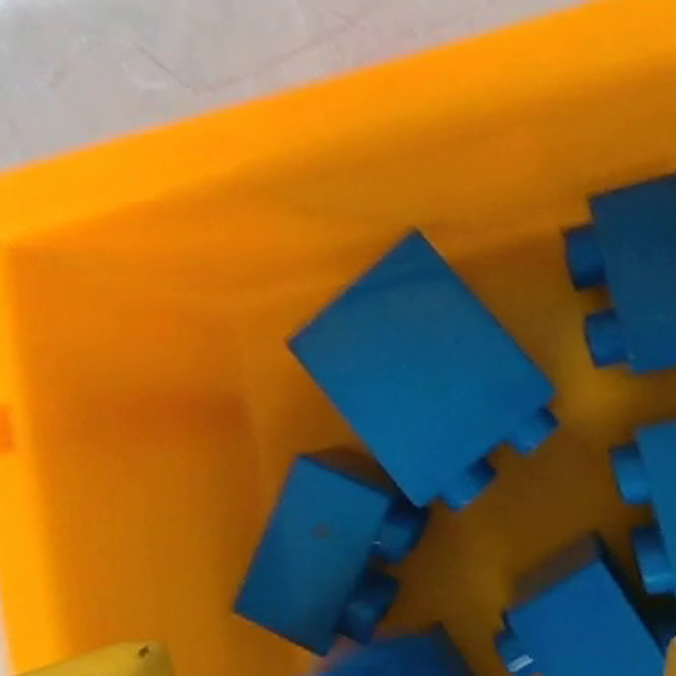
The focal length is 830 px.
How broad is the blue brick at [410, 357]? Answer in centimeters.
3.8cm
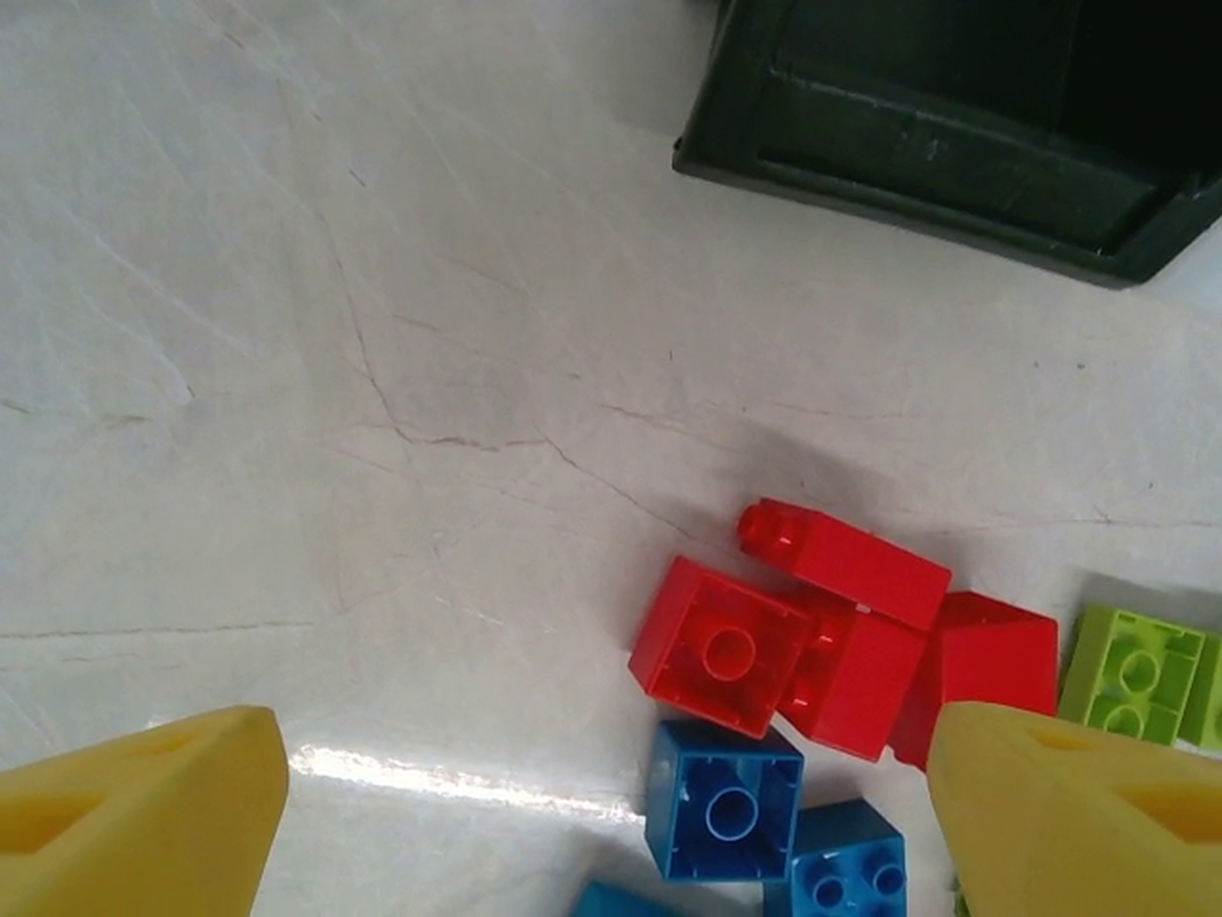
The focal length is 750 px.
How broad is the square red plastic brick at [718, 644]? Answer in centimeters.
3.6cm
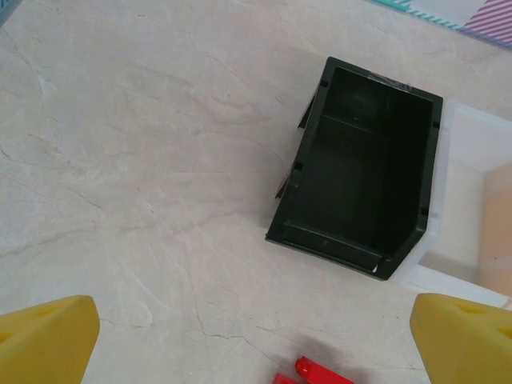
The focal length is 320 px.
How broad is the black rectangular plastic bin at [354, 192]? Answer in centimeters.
12.0cm
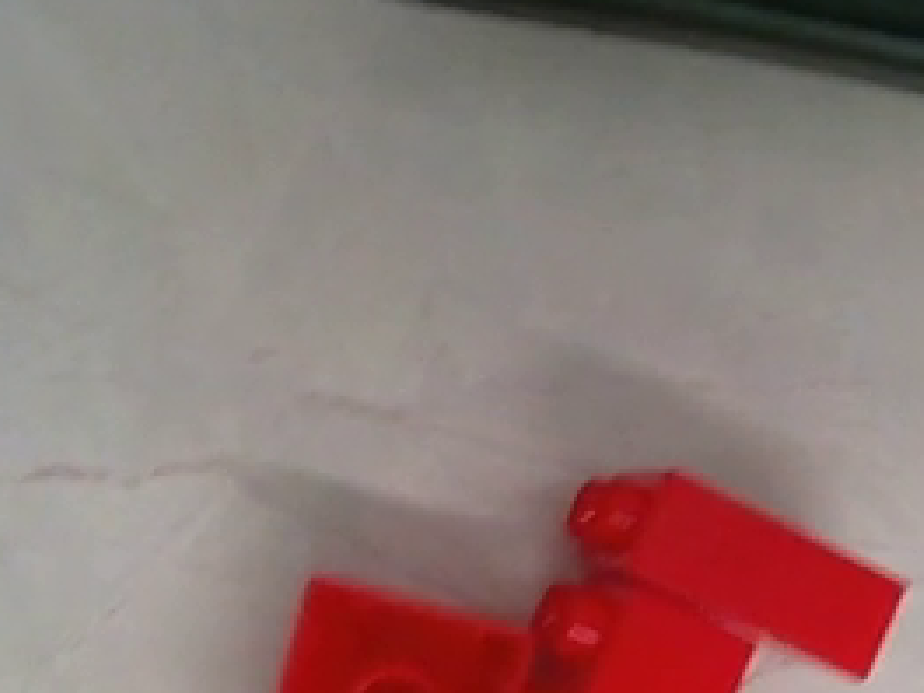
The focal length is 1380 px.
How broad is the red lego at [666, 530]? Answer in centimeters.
1.5cm
